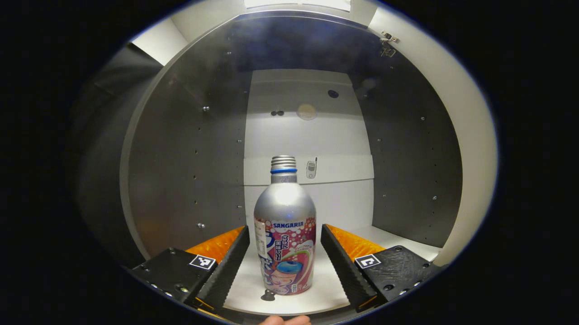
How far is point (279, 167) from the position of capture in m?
0.13

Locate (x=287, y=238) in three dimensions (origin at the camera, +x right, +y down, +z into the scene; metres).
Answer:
(-0.001, 0.070, 0.104)

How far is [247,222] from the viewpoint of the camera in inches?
12.50

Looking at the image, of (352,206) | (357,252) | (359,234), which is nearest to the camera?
(357,252)

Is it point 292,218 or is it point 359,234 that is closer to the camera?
point 292,218

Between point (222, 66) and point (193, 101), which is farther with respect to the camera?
point (222, 66)

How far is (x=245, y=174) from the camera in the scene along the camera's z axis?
0.34 m

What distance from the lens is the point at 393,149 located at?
0.26 metres

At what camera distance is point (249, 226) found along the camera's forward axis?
0.32m

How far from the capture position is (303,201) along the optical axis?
118 mm

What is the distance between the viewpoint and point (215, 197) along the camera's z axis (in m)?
0.18

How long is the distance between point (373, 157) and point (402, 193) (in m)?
0.15

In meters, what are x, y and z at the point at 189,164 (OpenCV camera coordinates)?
(-0.102, 0.001, 0.125)

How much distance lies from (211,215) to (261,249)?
0.09 meters

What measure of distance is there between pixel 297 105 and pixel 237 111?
17.4cm

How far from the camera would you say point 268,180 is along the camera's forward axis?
33.9 cm

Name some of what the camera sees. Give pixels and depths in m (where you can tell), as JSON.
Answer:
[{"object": "open grey cabinet", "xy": [189, 149], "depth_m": 0.126}, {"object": "silver bottle", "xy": [285, 234], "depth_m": 0.105}, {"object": "white shelf", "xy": [325, 289]}]

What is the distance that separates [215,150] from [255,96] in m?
0.28
